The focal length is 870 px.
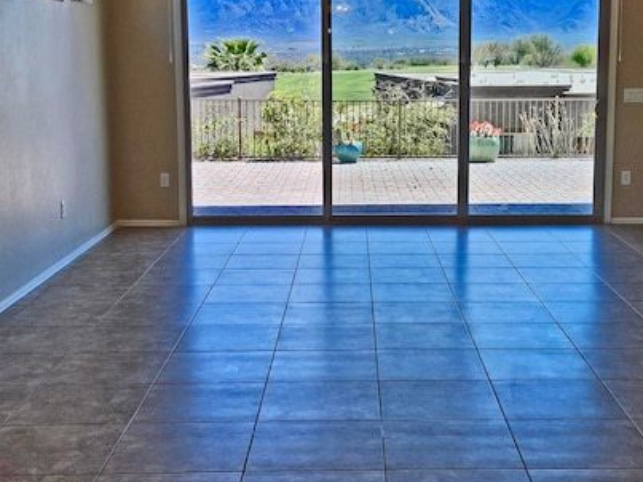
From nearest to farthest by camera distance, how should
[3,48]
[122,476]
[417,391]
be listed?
[122,476], [417,391], [3,48]

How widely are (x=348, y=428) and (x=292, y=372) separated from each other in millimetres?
633

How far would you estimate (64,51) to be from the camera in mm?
5916

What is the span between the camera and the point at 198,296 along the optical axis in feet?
16.6

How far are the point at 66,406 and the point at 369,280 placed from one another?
7.40ft

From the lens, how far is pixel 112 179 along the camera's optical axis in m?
7.12

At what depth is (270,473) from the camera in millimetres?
2892

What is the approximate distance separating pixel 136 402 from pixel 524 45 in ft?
15.5

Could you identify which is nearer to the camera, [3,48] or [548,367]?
[548,367]

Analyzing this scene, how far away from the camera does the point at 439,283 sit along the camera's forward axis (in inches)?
206

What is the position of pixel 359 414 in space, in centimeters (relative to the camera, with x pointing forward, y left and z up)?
(335, -15, -66)

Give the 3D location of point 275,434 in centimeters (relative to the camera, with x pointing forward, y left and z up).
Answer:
(319, 16, -69)

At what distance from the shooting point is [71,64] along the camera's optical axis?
19.9 ft

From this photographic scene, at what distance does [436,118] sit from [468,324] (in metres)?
3.04

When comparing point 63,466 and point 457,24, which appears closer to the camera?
point 63,466

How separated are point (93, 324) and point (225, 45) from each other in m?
3.19

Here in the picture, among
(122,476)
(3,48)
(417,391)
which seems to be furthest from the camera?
(3,48)

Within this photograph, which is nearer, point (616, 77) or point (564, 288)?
point (564, 288)

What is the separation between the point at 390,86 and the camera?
23.1 ft

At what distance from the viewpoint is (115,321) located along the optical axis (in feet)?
15.1

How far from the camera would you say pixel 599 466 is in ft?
9.41

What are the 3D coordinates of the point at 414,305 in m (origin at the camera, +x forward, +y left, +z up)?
(4.77, -0.51, -0.35)

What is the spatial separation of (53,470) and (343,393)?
3.75 ft
